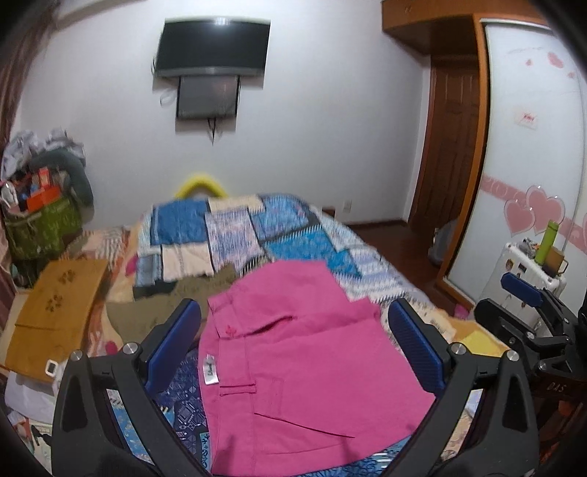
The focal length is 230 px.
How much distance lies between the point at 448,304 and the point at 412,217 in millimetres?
1287

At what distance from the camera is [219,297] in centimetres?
45.4

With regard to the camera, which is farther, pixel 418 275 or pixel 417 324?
pixel 418 275

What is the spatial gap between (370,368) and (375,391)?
1.72 inches

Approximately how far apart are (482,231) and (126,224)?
246.0 cm

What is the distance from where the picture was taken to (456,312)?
1136mm

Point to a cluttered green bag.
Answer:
(40,224)

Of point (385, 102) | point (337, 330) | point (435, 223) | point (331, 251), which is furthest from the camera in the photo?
point (435, 223)

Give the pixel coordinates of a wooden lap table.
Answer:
(59, 305)

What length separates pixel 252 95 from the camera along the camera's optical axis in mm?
1329

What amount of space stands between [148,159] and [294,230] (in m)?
1.201

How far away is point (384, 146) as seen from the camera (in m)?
1.943

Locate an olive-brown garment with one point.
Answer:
(172,305)

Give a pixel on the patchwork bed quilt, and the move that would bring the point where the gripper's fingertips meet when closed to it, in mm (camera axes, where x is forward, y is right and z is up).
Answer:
(235,228), offset (670, -215, 66)

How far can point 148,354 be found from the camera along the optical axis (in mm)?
64

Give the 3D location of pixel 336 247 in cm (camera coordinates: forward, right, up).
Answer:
(72.7, 13.8, -3.7)

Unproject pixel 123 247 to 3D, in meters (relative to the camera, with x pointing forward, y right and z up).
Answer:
(0.762, -0.736, -0.049)

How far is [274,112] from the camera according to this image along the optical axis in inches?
56.91

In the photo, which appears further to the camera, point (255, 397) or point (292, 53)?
point (292, 53)

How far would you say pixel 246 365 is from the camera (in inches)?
10.67

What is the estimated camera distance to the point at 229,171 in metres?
1.528
